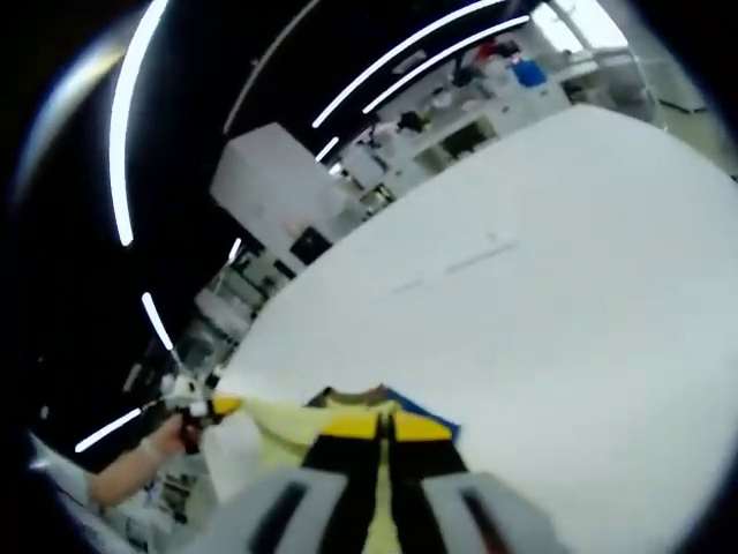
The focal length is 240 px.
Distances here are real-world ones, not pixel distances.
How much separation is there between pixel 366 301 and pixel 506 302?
1.033 ft

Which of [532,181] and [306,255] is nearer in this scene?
[532,181]

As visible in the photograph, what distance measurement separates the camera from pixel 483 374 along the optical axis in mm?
210

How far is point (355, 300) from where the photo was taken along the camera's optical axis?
55.7 centimetres

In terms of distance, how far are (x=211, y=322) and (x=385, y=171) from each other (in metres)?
5.246

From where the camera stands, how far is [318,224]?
2.814 m

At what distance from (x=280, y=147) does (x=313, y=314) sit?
10.159ft

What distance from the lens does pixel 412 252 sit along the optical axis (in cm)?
51.2

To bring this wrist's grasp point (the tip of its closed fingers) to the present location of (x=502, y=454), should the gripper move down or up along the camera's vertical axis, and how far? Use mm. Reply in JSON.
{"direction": "down", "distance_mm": 67}

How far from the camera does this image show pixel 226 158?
2.296m

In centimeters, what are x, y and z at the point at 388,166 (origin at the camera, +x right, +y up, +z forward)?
(7.5, 132.7, 219.7)

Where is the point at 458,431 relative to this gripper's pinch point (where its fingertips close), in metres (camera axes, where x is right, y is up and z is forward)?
(0.059, -0.065, 0.059)

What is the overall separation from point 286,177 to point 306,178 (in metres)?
0.288

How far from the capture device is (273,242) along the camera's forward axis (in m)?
3.096

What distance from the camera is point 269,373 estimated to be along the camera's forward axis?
663 millimetres

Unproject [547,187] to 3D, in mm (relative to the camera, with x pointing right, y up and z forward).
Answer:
(286, 189, 311)

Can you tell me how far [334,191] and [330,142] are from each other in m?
3.412

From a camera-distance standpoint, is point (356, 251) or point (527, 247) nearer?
point (527, 247)

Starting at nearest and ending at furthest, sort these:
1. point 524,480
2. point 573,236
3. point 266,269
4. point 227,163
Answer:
1. point 524,480
2. point 573,236
3. point 227,163
4. point 266,269

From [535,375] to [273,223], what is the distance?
3.291 metres

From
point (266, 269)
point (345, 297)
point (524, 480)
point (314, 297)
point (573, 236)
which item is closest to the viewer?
point (524, 480)

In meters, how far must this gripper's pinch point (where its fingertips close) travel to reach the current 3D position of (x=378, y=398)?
0.166

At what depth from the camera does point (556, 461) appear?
0.352ft

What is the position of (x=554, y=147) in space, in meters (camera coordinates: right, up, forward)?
(0.399, 0.347, 0.367)

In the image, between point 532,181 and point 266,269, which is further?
point 266,269

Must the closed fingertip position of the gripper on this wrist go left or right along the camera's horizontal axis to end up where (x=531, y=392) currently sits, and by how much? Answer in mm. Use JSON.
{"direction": "right", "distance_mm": 114}

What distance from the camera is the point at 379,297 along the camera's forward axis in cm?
47.8
